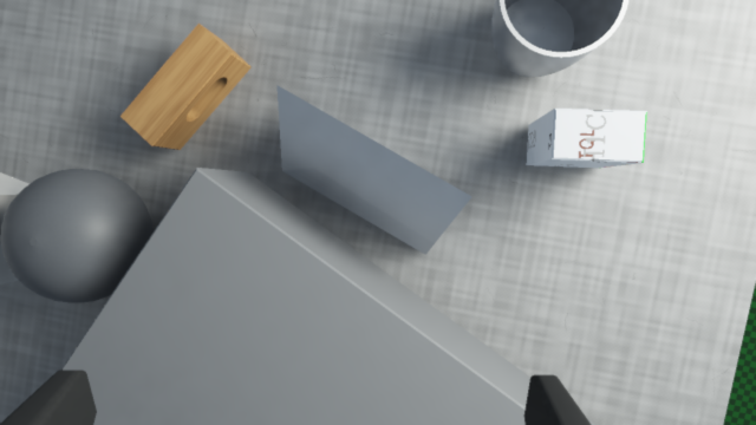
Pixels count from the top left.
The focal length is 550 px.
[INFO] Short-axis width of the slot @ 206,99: 14 millimetres
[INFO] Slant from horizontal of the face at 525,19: 0 degrees
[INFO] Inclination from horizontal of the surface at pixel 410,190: 64 degrees
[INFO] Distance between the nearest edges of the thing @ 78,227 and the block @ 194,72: 24 millimetres
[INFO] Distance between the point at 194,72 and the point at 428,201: 132 millimetres
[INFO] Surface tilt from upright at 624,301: 90 degrees
